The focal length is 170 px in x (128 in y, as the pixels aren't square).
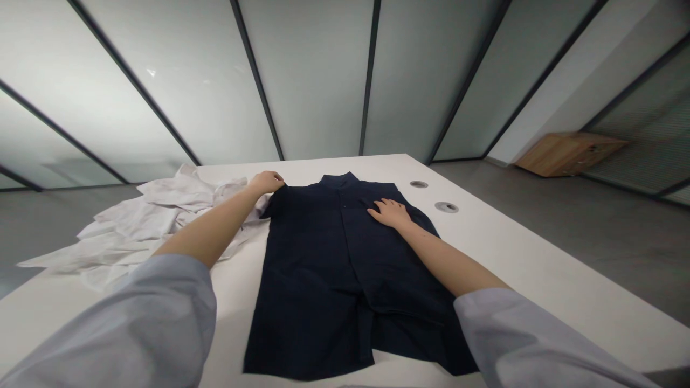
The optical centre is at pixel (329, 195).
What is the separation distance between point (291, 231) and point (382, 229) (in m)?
0.25

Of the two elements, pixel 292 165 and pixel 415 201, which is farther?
pixel 292 165

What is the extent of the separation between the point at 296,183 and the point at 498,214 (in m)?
0.69

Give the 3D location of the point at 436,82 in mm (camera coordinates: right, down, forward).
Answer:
(990, -1390, 1558)

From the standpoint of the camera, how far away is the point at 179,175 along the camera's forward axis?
0.50 metres

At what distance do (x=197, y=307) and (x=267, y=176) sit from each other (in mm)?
323

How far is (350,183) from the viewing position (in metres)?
0.68

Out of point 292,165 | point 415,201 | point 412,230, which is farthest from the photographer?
point 292,165

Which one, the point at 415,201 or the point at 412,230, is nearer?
the point at 412,230

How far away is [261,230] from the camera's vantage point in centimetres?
48.5

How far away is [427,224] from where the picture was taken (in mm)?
476

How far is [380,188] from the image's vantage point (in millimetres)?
640

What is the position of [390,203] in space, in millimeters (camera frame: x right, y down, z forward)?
(189, 37, 529)

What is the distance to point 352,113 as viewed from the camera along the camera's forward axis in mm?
1746

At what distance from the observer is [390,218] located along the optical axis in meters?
0.47

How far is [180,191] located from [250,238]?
0.27m

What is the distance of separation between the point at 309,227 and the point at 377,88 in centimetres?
190.6

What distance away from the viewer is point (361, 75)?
4.869ft

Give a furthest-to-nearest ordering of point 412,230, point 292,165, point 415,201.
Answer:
point 292,165
point 415,201
point 412,230

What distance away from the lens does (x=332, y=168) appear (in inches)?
31.46

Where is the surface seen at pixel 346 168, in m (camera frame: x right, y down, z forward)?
(0.076, -0.167, 0.802)

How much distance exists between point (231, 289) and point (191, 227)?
0.734 feet
